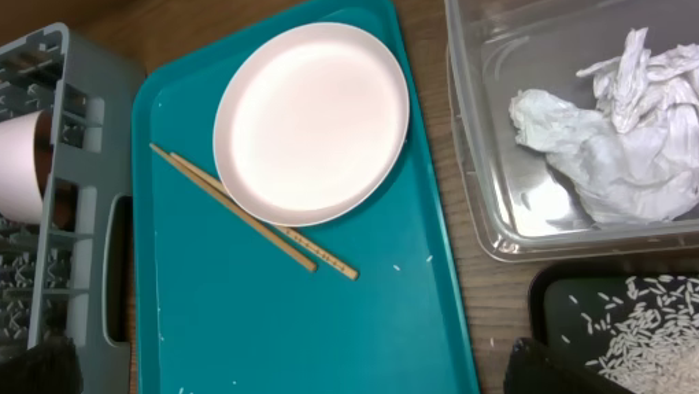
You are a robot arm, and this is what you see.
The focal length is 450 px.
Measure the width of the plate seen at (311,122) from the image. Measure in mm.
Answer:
Somewhere near 186 mm.
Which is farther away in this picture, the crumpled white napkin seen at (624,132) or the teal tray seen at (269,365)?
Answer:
The teal tray, by depth.
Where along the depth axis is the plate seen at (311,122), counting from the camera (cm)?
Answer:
About 40.6 cm from the camera.
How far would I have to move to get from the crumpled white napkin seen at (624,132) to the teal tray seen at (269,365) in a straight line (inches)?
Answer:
Best guess: 12.1 in.
